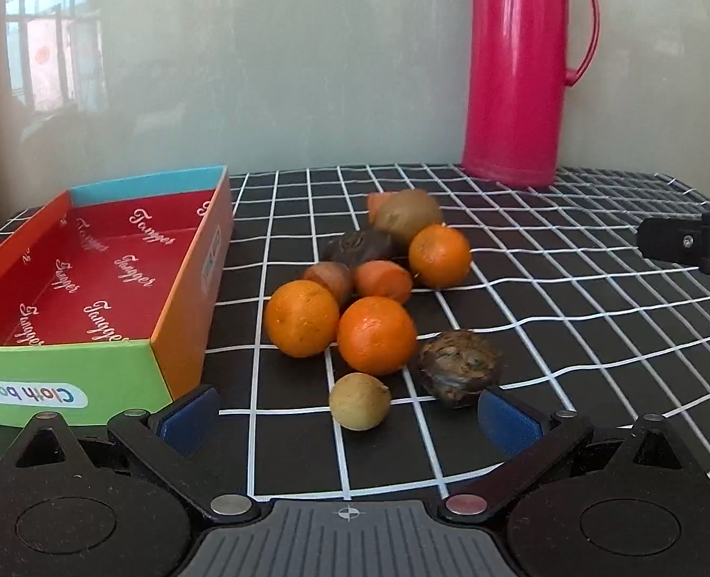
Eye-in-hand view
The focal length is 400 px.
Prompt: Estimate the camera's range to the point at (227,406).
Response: 184 mm.

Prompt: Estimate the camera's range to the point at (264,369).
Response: 206 mm.

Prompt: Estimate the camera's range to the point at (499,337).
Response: 227 mm.

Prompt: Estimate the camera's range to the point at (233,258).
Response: 308 mm.

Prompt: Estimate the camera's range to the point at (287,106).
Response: 496 mm.

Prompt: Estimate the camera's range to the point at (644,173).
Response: 603 mm.

